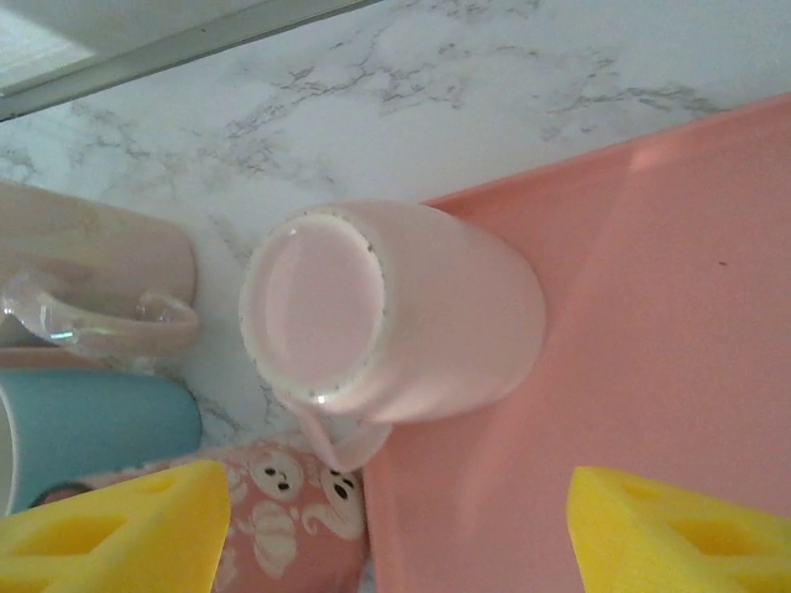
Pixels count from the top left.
> To put the light blue mug near (72, 423) at the image centre by turning the camera, should the camera turn right or left?
left
> Using only one horizontal arrow key, which one, left or right, walks a crosshair from the light blue mug near (72, 423) onto the pale pink mug near (388, 311)?
right
> Subtracting the camera distance of the pale pink mug near (388, 311) from that of the light blue mug near (72, 423), is the result negative or positive?
positive
> Flicking between left and right images of a stereo camera here, which would appear to jump more: the light blue mug near (72, 423) or the pale pink mug near (388, 311)?
the pale pink mug
